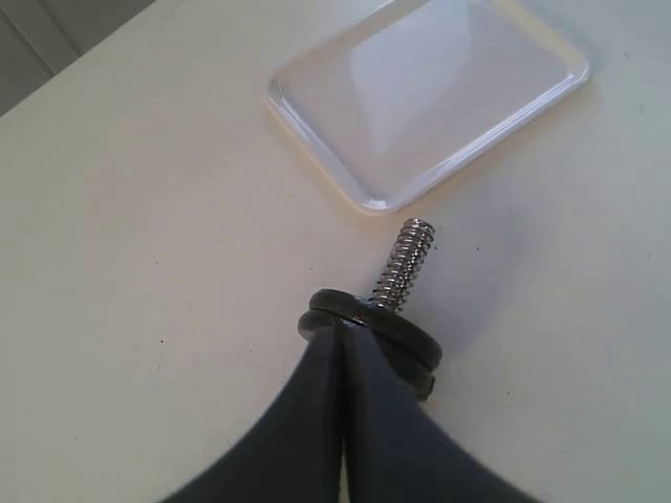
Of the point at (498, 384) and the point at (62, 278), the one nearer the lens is the point at (498, 384).
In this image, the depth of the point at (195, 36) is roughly 55.0 centimeters.
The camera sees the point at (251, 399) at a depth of 36.4 centimeters.
